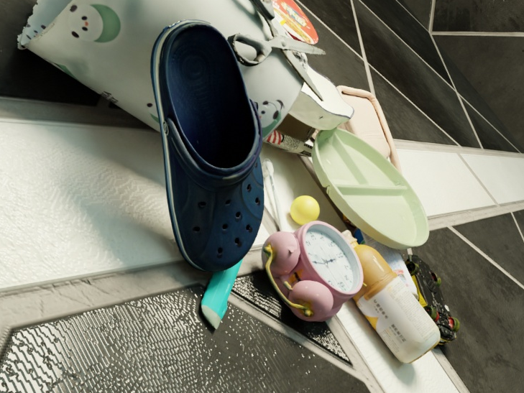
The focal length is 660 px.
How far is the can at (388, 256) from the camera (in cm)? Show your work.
Edges: (353, 232), (418, 295)
Actual size ≈ 13.1 cm
Apparent size = sqrt((418 - 353)^2 + (295 - 232)^2) = 91 px
Distance = focal length * actual size / apparent size = 660 * 13.1 / 91 = 95.0 cm
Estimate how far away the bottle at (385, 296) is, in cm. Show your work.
Edges: (343, 232), (432, 349)
Actual size ≈ 19.5 cm
Apparent size = sqrt((432 - 343)^2 + (349 - 232)^2) = 147 px
Distance = focal length * actual size / apparent size = 660 * 19.5 / 147 = 87.6 cm
